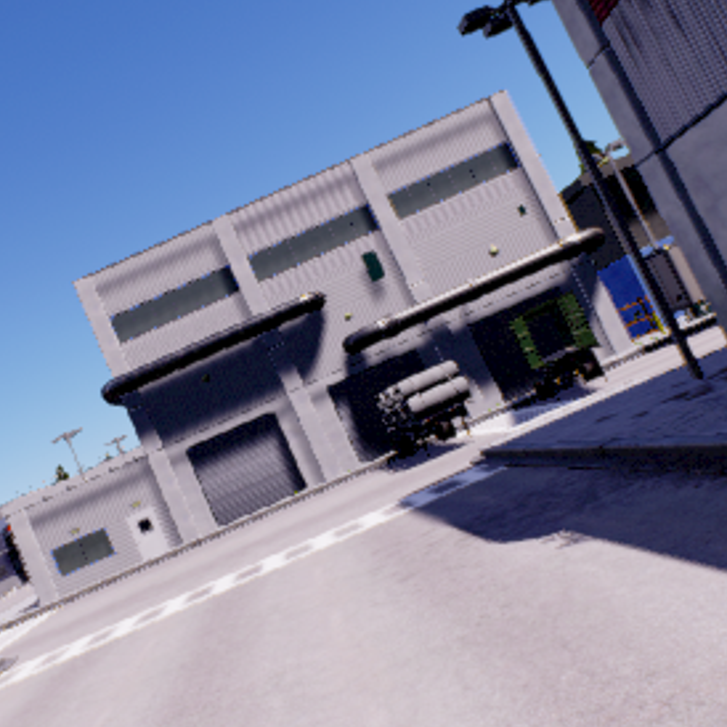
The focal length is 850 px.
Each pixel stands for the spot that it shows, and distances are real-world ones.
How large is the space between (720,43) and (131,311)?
109 ft

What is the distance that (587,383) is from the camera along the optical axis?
38.4m

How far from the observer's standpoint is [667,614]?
7620 mm

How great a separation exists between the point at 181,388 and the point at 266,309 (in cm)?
610

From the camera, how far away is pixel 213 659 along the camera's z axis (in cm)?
1295

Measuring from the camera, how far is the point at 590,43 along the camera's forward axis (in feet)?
65.5

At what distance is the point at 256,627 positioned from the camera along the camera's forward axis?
46.4ft

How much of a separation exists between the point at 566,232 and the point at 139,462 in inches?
989

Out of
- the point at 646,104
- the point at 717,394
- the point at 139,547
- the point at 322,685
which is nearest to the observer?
the point at 322,685

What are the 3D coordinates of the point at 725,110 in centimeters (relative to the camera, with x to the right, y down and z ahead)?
(647, -467, 1726)

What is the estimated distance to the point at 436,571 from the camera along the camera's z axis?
12868 millimetres

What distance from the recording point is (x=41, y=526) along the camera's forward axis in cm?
4192

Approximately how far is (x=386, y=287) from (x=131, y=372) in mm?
13992

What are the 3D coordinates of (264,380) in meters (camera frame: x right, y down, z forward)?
(-5.49, 0.94, 44.07)

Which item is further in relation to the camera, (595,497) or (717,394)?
(717,394)

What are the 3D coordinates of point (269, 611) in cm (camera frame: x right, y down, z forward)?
(-179, 447, 1511)

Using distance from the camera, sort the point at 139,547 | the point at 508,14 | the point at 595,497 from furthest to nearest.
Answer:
the point at 139,547 → the point at 508,14 → the point at 595,497

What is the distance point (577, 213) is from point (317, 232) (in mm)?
23932

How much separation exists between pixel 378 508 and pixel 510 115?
29075 mm

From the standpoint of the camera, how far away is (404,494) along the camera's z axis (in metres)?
24.9

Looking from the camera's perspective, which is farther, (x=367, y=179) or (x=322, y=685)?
(x=367, y=179)

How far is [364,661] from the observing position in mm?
9627
